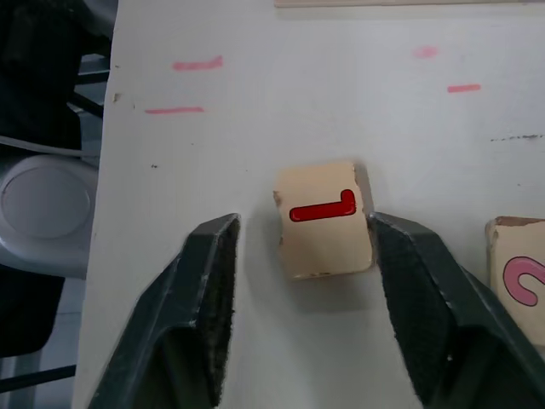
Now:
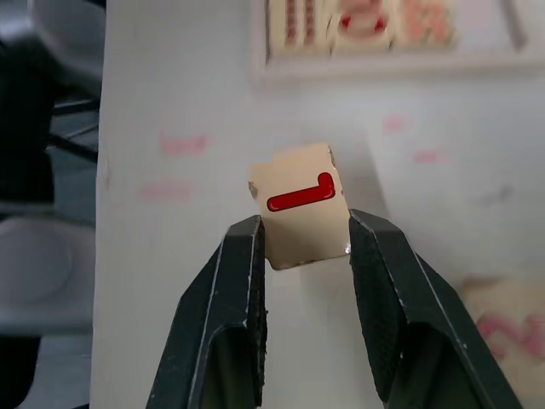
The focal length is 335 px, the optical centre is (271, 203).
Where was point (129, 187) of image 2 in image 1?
[139, 104]
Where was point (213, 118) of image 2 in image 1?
[230, 38]
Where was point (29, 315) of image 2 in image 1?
[43, 254]
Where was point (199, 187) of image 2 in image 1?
[210, 108]
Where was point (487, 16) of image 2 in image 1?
out of view
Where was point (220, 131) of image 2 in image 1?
[236, 52]
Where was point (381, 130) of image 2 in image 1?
[412, 58]
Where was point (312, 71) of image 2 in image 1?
out of view
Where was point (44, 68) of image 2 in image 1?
[71, 15]
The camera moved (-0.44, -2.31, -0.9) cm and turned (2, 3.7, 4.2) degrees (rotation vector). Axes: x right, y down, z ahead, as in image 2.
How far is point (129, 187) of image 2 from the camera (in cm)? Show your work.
In image 1: (139, 104)
Lens distortion: small
Without the rotation = (139, 104) rotated by (-2, -3.7, -4.2) degrees = (108, 125)
Shift in y = 125 - 187 = -62 px
Pixels from centre = 125 - 203 = -78 px
Depth = (focal length * move down - pixels from centre * move ahead) / shift = (335 * (-2.31) - (-78) * (-0.9)) / (-62) = (-773.85 - 70.2) / (-62) = -844.05 / (-62) = 13.6 cm
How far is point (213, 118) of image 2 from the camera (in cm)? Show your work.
In image 1: (230, 38)
Lens distortion: small
Without the rotation = (230, 38) rotated by (-2, -3.7, -4.2) degrees = (197, 55)
Shift in y = 55 - 118 = -63 px
Pixels from centre = 55 - 203 = -148 px
Depth = (focal length * move down - pixels from centre * move ahead) / shift = (335 * (-2.31) - (-148) * (-0.9)) / (-63) = (-773.85 - 133.2) / (-63) = -907.05 / (-63) = 14.4 cm
